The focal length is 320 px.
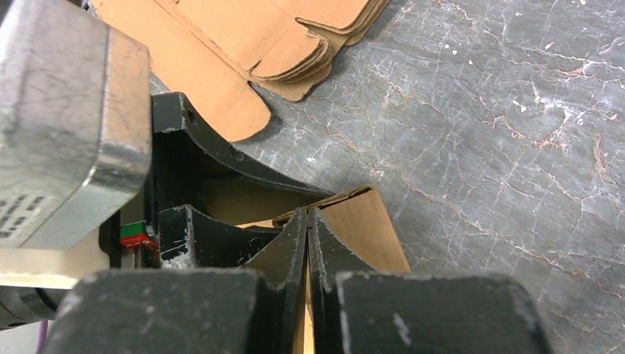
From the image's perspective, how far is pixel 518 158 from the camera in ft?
0.668

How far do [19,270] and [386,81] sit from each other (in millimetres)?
232

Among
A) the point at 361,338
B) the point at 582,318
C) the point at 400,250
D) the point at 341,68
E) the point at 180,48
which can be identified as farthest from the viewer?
the point at 180,48

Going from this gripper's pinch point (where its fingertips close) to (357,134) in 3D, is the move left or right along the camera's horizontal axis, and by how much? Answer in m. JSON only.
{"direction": "right", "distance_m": 0.038}

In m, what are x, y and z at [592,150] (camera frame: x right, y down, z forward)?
(0.169, -0.017, 0.190)

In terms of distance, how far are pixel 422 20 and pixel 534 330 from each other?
255 millimetres

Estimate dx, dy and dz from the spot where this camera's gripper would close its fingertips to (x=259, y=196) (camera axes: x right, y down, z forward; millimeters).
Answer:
(-26, -7, 20)

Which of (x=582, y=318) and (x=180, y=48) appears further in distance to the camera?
(x=180, y=48)

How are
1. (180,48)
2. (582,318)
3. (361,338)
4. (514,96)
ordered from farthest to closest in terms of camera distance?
(180,48)
(514,96)
(582,318)
(361,338)

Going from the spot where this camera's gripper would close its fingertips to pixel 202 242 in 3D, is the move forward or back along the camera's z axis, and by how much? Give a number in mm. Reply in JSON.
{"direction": "back", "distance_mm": 44}

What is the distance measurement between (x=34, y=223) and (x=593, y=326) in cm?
25.5

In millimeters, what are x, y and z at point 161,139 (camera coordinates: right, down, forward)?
(-56, -15, 119)

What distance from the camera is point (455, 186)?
21.6 cm

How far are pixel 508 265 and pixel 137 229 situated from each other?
20.7cm

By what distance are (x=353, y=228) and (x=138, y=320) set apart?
12.1cm

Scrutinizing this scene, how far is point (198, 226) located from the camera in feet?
0.346

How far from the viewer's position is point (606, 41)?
0.637 ft

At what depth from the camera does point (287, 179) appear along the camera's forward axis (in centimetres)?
17.7

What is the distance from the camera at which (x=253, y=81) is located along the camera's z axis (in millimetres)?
284

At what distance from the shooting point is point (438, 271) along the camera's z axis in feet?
0.698

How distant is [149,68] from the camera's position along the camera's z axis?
7.2 cm

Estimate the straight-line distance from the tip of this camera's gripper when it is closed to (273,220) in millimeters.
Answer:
45

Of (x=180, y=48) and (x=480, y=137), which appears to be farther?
(x=180, y=48)

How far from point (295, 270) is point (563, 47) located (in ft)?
0.762

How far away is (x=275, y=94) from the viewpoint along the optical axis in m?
0.279

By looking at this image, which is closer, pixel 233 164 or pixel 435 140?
pixel 233 164

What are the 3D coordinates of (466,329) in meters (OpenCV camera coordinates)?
(0.015, 0.014, 0.030)
